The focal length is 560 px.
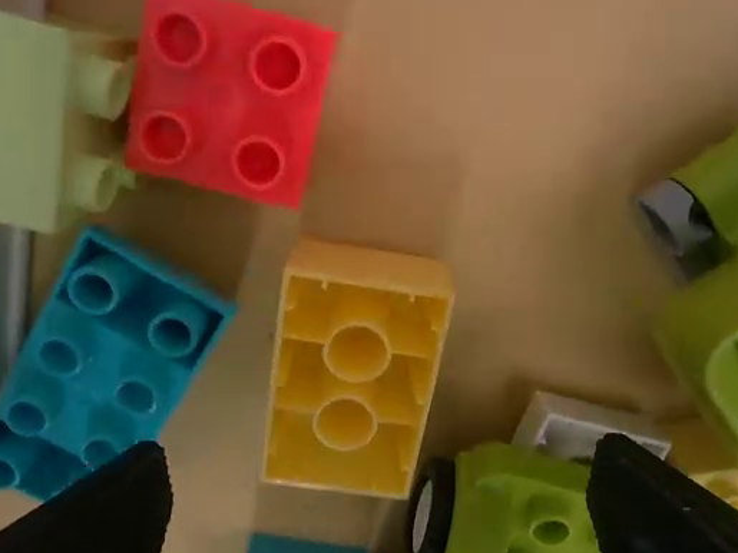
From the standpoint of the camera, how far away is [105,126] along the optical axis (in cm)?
9.6

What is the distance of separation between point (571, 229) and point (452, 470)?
0.061 meters

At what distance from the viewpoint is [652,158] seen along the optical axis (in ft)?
0.392

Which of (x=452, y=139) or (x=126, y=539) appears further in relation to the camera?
(x=452, y=139)

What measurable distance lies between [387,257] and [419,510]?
6.1 centimetres

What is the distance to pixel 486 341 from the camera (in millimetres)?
135

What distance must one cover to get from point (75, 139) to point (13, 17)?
19 millimetres

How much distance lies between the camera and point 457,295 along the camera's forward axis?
0.131m

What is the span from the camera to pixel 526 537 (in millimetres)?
117

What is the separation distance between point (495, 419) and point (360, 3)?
0.102 meters

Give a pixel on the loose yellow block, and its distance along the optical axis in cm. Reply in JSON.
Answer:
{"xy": [356, 368], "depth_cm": 11.3}

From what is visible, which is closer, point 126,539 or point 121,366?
point 126,539

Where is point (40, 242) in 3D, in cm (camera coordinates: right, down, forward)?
(-7.3, -0.8, 12.5)

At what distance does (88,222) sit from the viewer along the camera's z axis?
4.89 inches

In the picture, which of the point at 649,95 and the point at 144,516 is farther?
the point at 649,95

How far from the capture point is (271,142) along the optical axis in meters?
0.095

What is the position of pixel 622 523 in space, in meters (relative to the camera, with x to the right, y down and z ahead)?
(0.038, 0.037, 0.084)

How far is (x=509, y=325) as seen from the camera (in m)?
0.134
